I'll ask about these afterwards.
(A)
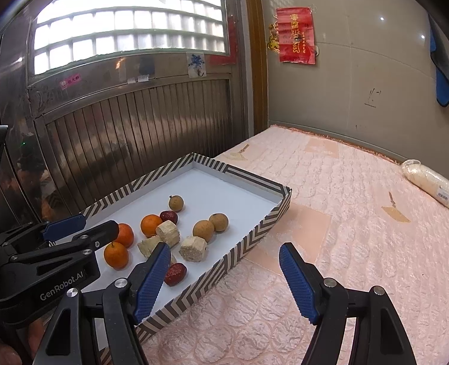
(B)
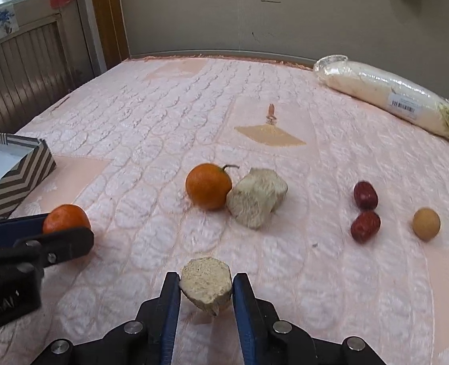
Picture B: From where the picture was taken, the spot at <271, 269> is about 141 millimetres away.
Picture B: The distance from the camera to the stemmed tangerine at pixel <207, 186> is 164 millimetres.
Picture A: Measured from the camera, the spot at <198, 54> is 457 millimetres away.
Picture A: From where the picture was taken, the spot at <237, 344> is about 116 millimetres away.
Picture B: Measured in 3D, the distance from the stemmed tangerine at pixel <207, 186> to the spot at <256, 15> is 631 millimetres.
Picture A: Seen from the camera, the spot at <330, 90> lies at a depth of 596 millimetres.
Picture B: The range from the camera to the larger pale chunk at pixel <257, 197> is 151 millimetres.
